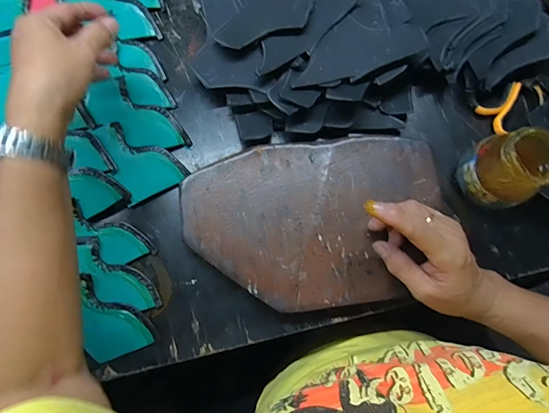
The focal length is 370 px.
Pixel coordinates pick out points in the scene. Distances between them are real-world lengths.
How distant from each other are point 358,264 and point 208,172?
0.605 feet

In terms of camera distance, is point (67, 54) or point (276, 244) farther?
point (276, 244)

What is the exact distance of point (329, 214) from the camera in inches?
15.11

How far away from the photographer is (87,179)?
0.382 m

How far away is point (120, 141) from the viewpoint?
39.8 centimetres

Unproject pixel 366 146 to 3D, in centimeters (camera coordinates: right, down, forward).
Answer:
(9.9, -6.4, 39.8)

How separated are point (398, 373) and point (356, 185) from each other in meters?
0.185

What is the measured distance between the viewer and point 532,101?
1.392 ft

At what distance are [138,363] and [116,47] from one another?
348 millimetres

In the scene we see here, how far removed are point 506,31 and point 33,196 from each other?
49.2 cm

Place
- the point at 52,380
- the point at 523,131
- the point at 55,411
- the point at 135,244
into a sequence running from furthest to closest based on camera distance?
the point at 135,244 > the point at 523,131 > the point at 52,380 > the point at 55,411

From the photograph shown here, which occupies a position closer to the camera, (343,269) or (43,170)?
(43,170)

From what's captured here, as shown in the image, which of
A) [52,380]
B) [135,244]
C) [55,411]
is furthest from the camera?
[135,244]

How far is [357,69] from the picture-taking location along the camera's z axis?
394 millimetres

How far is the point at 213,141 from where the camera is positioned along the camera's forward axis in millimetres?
422

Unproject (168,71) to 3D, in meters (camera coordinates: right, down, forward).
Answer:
(-0.126, -0.161, 0.437)

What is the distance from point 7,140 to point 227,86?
219mm

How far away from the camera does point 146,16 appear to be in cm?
44.0

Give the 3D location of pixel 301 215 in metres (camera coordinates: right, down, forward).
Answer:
(0.028, 0.009, 0.384)

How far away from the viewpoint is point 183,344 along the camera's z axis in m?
0.375

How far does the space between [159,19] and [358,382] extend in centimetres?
45.5

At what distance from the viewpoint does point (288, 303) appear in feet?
1.199
